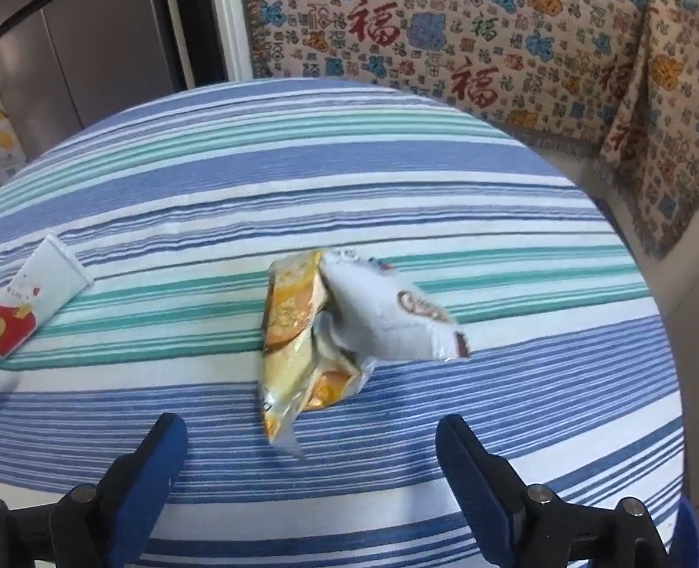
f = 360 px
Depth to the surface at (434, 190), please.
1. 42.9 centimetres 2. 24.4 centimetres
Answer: 2. 24.4 centimetres
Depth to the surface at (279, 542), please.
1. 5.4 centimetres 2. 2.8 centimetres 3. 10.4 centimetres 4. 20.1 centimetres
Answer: 3. 10.4 centimetres
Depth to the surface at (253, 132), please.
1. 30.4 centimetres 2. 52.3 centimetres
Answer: 1. 30.4 centimetres
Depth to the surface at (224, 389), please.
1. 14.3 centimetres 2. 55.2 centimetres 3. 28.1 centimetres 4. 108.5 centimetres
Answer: 1. 14.3 centimetres
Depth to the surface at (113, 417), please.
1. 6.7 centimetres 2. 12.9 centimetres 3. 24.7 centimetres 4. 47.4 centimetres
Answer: 2. 12.9 centimetres
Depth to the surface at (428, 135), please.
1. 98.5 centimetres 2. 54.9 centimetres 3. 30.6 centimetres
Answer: 3. 30.6 centimetres
